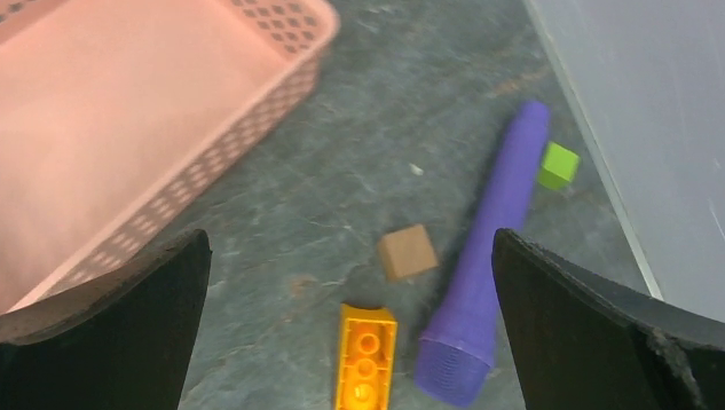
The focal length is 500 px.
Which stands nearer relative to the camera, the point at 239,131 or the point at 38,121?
the point at 239,131

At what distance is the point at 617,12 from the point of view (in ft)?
1.29

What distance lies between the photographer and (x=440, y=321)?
31.9 cm

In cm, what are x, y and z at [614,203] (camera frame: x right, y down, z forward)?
(20.6, -0.2, 40.6)

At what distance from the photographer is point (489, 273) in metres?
0.33

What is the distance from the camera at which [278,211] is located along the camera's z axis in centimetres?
35.9

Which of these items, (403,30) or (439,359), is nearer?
(439,359)

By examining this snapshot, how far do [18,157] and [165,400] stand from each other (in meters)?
0.31

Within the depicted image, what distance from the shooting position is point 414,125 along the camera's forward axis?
0.40 metres

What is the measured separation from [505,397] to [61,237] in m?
0.32

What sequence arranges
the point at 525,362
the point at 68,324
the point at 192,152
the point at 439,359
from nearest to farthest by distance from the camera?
the point at 68,324 → the point at 525,362 → the point at 192,152 → the point at 439,359

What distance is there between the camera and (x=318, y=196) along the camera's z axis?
1.204 ft

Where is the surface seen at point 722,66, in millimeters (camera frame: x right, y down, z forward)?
(238, -92, 324)

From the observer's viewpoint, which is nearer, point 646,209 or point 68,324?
point 68,324

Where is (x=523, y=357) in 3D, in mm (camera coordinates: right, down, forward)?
(40, 38, 124)

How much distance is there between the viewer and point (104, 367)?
88mm

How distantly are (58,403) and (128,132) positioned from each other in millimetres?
318

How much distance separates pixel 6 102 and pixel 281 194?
20.9cm

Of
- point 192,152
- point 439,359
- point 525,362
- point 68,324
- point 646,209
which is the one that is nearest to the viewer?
point 68,324

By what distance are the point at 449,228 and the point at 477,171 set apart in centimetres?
5.4

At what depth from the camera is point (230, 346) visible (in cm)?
33.0

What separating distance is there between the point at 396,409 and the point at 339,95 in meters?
0.23

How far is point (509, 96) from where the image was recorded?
41.6 cm
